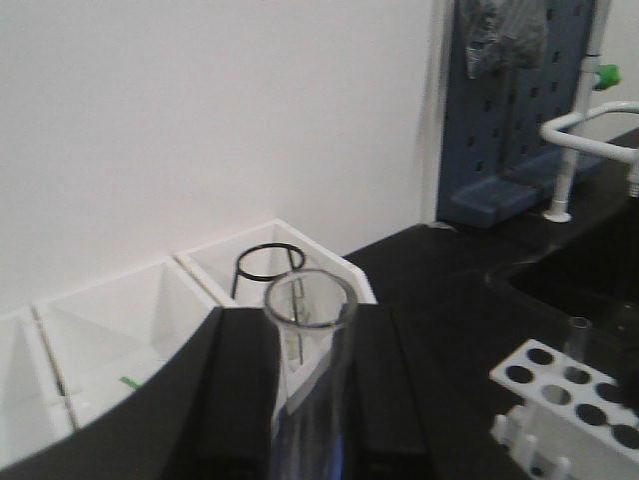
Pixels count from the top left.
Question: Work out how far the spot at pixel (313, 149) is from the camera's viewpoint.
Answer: approx. 70.8 cm

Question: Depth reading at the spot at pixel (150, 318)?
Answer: approx. 61.0 cm

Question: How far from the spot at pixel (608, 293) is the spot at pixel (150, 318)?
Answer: approx. 88.3 cm

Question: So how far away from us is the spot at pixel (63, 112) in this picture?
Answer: approx. 49.9 cm

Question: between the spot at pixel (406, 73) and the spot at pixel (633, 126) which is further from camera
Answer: the spot at pixel (633, 126)

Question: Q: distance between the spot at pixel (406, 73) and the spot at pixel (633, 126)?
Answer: approx. 90.2 cm

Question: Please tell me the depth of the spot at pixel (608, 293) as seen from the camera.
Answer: approx. 99.2 cm

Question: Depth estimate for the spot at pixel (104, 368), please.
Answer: approx. 57.8 cm

